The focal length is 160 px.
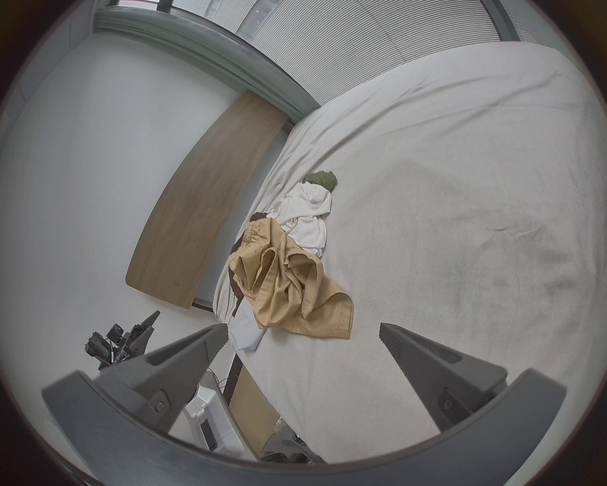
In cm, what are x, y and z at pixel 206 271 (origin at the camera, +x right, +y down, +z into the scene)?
(-57.0, 16.7, 88.2)

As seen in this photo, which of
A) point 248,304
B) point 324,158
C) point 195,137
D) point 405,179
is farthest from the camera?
point 195,137

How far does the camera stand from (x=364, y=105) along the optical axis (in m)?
0.523

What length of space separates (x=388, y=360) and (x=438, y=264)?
0.515ft

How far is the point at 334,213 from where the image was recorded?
407 mm

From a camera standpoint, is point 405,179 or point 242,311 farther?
point 242,311

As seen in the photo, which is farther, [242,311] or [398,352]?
[242,311]

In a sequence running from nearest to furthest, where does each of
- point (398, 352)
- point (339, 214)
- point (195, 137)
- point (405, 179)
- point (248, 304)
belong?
1. point (398, 352)
2. point (405, 179)
3. point (339, 214)
4. point (248, 304)
5. point (195, 137)

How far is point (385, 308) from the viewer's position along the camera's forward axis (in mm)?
229

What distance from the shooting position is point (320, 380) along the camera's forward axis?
0.796 ft

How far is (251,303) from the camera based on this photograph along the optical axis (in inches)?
18.19

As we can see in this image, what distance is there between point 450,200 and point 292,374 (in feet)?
1.443

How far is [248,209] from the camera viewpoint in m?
1.022

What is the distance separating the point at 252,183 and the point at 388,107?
884 mm

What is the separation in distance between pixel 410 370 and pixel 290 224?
0.417 m

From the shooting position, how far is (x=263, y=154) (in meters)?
1.009

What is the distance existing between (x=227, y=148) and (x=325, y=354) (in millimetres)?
1114

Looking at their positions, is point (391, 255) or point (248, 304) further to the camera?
point (248, 304)

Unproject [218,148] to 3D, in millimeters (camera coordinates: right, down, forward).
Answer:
(-512, -577, 838)

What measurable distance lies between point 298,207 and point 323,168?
0.636 ft

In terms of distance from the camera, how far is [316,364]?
26.5 cm

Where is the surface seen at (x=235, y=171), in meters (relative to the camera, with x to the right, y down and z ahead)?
(-0.411, -0.437, 0.907)

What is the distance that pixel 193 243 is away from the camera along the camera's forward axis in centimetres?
78.4
